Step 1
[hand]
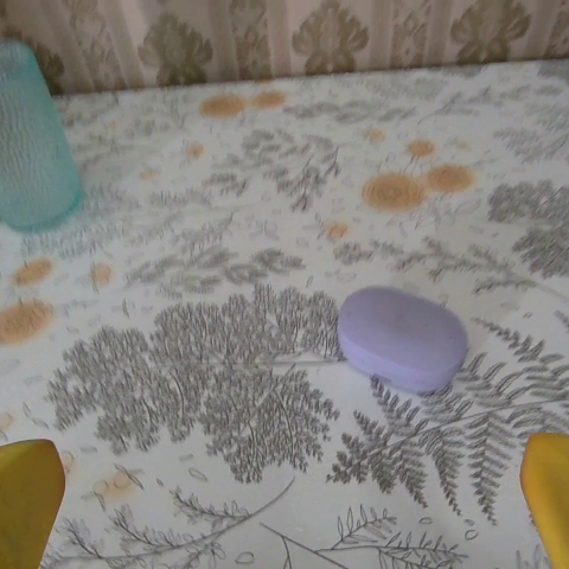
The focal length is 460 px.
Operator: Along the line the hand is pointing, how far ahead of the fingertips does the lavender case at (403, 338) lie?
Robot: 10.6 centimetres
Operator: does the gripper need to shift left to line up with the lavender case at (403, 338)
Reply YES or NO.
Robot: NO
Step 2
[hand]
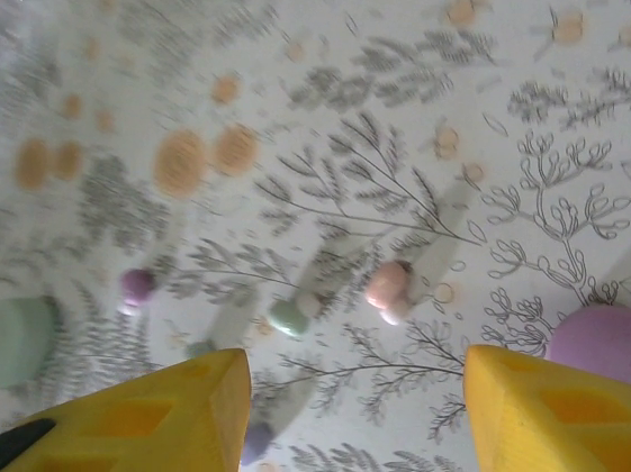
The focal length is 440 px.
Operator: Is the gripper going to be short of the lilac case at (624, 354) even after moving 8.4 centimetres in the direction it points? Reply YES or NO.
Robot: NO
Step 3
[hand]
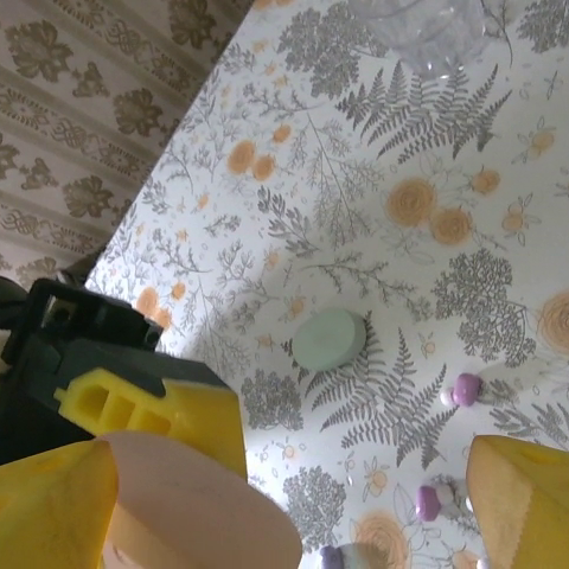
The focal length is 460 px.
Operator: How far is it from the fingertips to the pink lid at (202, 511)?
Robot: 2.7 centimetres
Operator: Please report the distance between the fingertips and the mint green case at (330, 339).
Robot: 25.9 centimetres
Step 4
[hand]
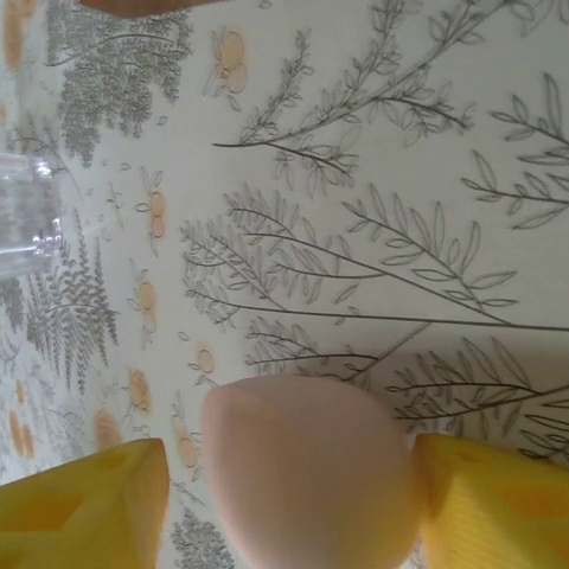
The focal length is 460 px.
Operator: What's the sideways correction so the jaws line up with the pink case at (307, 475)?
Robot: right: 0.3 centimetres
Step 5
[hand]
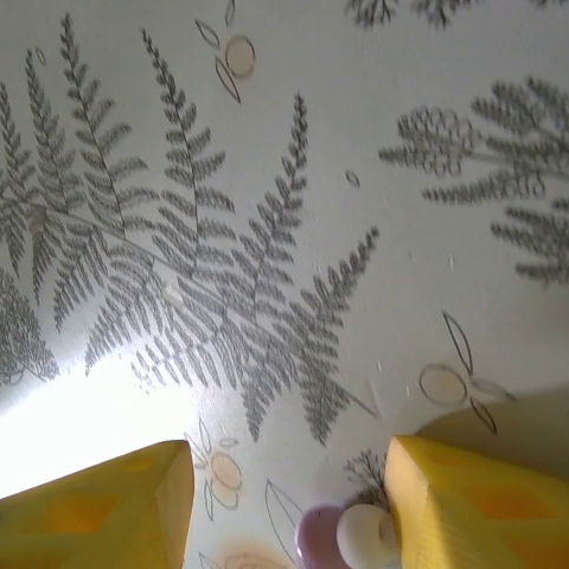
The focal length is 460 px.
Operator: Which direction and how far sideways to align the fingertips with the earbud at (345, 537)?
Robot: right: 1.0 centimetres
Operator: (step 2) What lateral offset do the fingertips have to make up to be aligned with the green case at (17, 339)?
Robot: left: 21.0 centimetres
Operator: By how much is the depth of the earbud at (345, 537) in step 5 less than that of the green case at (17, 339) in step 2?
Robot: 18.3 centimetres
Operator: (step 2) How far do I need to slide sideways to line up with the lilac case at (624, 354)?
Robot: right: 9.0 centimetres
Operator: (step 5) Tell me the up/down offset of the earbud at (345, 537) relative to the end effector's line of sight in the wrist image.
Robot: down: 1.1 centimetres
